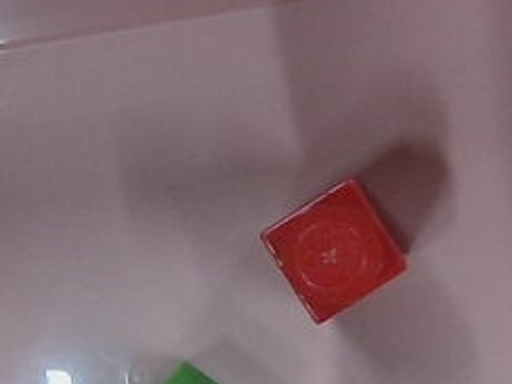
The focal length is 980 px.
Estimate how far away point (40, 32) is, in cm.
29.6
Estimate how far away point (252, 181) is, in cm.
31.1
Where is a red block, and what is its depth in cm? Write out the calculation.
Location: (334, 248)
Endpoints: (287, 280), (381, 221)
Size in the image = √((381 - 287)² + (280 - 221)²) = 111 px
Real size ≈ 3.3 cm
Distance = focal length × real size / size in the image = 980 × 3.3 / 111 = 29.1 cm
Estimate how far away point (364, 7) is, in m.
0.304
